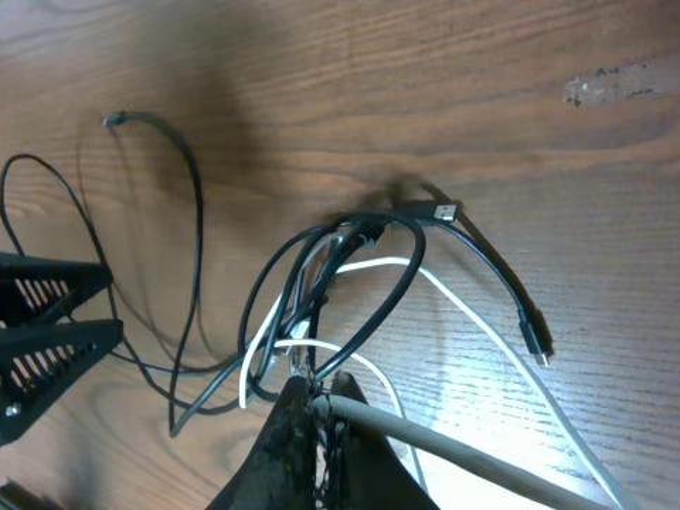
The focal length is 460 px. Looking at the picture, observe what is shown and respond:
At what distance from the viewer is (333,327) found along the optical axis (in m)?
0.329

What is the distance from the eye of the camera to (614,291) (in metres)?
0.241

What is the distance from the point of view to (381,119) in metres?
0.299

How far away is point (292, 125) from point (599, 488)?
0.291 meters

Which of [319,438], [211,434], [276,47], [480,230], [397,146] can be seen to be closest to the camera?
[319,438]

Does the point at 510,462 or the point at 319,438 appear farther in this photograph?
the point at 510,462

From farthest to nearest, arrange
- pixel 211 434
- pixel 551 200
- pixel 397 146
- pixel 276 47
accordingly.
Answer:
pixel 211 434, pixel 276 47, pixel 397 146, pixel 551 200

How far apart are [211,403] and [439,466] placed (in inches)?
8.09

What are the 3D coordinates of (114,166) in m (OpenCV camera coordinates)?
(-0.229, -0.090, 0.450)

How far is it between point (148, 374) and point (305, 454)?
17.04 inches

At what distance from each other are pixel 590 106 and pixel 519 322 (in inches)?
4.67

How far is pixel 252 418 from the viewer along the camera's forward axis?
0.376 meters

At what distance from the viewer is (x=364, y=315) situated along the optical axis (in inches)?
12.41

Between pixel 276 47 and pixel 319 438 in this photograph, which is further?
pixel 276 47

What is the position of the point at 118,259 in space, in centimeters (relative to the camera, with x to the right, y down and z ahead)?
(-22.7, 0.5, 45.7)

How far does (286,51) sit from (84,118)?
0.273 metres

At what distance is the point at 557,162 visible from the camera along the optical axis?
0.250 meters

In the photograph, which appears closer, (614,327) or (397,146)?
(614,327)

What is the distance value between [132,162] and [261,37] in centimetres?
18.4

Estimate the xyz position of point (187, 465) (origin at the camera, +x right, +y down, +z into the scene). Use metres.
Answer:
(-0.144, 0.199, 0.424)

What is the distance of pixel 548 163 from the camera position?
252 millimetres

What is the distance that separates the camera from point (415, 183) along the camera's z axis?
29.0cm

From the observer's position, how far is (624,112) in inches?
9.19
